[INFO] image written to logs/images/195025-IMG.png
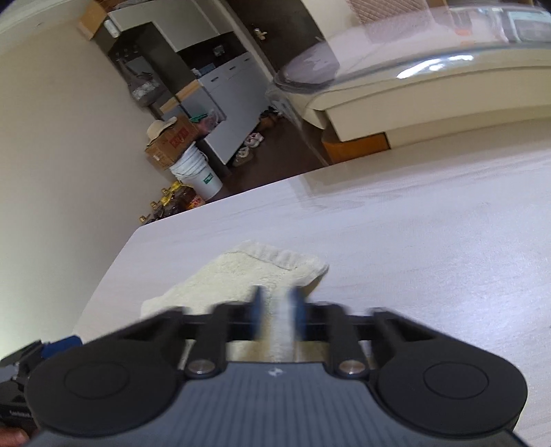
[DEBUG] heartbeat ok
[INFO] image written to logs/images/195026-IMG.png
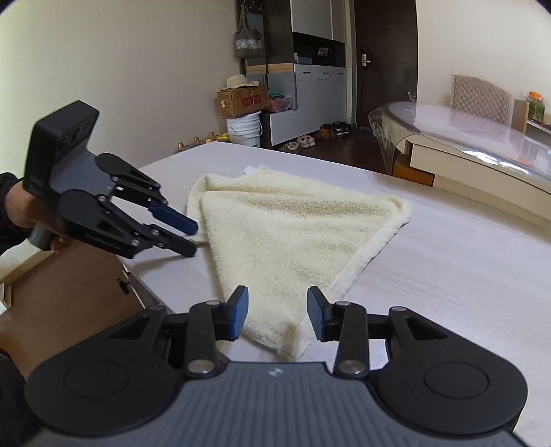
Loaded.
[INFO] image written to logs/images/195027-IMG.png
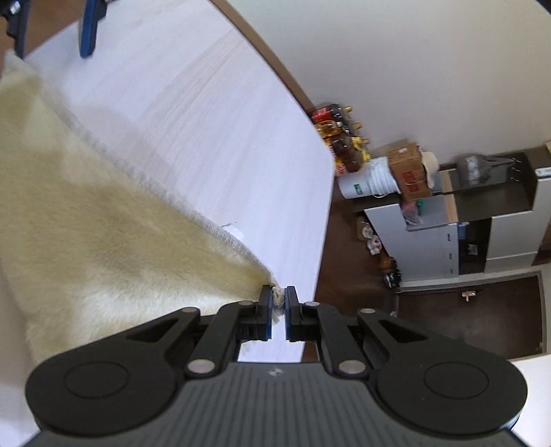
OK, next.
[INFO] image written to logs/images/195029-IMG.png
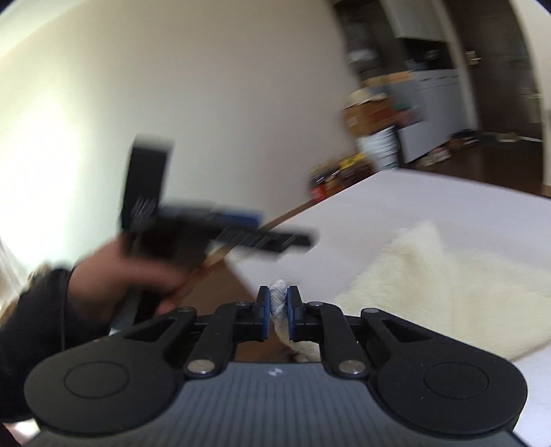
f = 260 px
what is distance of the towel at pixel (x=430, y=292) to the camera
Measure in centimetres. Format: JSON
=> {"result_cm": 18.6}
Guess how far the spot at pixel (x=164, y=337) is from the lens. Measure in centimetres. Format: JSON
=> {"result_cm": 6.8}
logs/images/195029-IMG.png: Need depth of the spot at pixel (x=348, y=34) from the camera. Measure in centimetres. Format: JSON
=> {"result_cm": 172.3}
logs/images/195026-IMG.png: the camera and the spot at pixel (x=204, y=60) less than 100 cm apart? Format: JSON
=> {"result": false}
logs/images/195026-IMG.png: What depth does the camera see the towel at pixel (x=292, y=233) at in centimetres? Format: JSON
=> {"result_cm": 28.6}
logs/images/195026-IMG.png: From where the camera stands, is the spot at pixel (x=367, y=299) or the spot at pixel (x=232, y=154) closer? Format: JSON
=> {"result": "spot at pixel (x=367, y=299)"}
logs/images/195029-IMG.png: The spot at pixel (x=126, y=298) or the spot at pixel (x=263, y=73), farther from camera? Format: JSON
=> {"result": "spot at pixel (x=263, y=73)"}
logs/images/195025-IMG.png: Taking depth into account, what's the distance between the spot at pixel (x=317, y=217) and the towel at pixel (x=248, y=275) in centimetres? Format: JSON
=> {"result_cm": 9.0}
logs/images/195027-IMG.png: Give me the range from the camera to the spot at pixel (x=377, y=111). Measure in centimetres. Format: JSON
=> {"result_cm": 158.6}
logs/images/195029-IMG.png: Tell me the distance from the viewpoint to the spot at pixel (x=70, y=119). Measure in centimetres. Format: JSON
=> {"result_cm": 113.6}
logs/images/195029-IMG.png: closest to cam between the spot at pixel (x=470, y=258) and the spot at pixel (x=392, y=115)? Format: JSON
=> {"result": "spot at pixel (x=470, y=258)"}
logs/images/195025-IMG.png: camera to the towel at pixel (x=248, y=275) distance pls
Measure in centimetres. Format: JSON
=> {"result_cm": 19.4}
